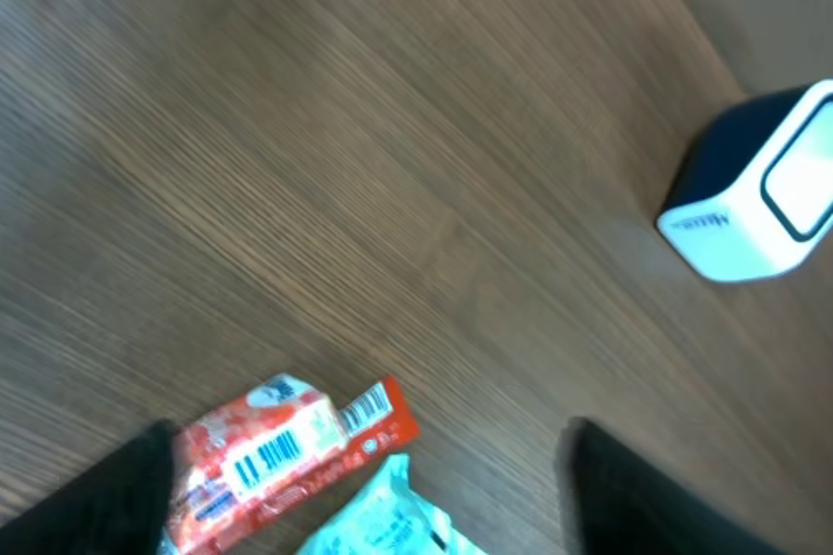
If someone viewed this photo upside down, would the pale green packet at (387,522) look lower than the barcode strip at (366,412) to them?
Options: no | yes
no
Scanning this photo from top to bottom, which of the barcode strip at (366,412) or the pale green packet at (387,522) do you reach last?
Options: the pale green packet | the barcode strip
the pale green packet
